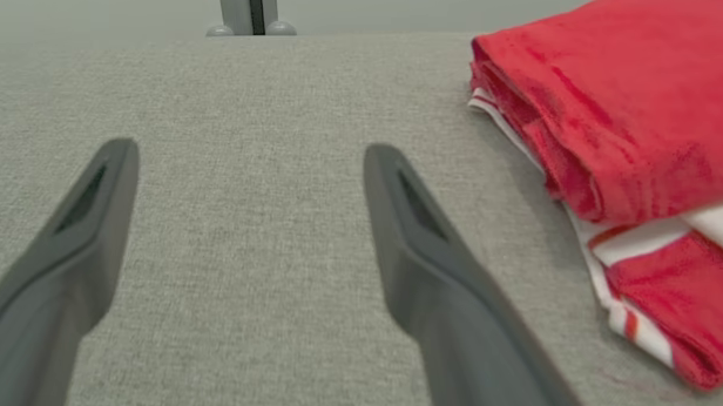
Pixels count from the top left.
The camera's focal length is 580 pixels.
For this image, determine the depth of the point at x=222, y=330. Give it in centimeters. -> ~19.9 centimeters
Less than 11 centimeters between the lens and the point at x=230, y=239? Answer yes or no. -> no
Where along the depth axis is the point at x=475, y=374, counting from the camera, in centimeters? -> ~7.5 centimeters
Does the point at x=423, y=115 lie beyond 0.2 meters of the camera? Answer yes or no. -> yes
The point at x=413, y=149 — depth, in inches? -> ~11.0 inches
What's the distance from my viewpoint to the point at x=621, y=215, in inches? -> ~7.9 inches
